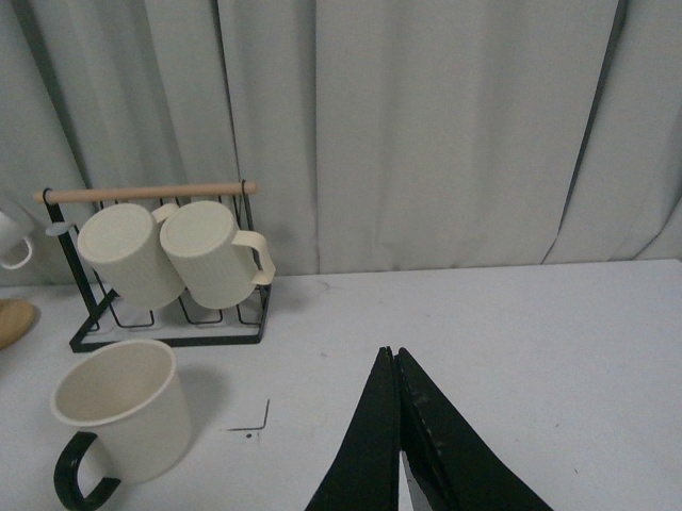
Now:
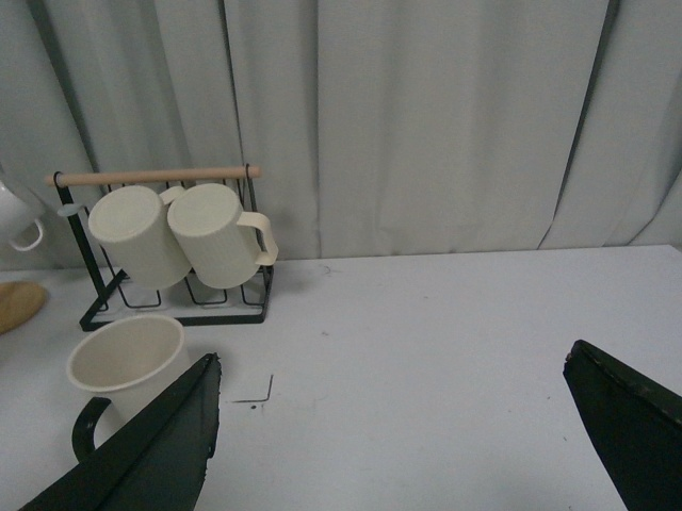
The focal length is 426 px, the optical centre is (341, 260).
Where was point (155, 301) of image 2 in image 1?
[148, 321]
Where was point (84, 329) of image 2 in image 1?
[74, 350]
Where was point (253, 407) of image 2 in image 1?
[248, 435]
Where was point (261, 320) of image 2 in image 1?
[258, 341]
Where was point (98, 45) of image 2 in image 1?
[89, 58]
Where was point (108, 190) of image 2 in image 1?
[100, 206]
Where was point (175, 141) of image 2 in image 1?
[169, 155]
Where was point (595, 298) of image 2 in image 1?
[602, 316]
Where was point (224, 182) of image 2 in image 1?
[219, 199]
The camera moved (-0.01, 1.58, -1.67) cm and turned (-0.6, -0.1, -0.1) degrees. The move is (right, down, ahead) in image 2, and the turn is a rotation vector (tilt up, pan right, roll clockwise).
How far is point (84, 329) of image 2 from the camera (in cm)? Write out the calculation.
Match in image 1: (74, 350)
Lens distortion: small
With the camera's turn undone = (74, 350) rotated by (0.6, 0.1, 0.1) degrees = (75, 345)
Parallax in y = 345 - 329 = 16 px
Pixels from centre = 345 - 260 = 85 px
Depth = (focal length · move down - pixels from centre · move ahead) / parallax = (426 · 1.58 - 85 · (-1.67)) / 16 = (673.08 - (-141.95)) / 16 = 815.03 / 16 = 50.9 cm
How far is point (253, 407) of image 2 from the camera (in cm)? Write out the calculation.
Match in image 1: (248, 435)
Lens distortion: small
With the camera's turn undone = (248, 435) rotated by (0.6, 0.1, 0.1) degrees = (249, 430)
Parallax in y = 430 - 407 = 23 px
Pixels from centre = 430 - 260 = 170 px
Depth = (focal length · move down - pixels from centre · move ahead) / parallax = (426 · 1.58 - 170 · (-1.67)) / 23 = (673.08 - (-283.9)) / 23 = 956.98 / 23 = 41.6 cm
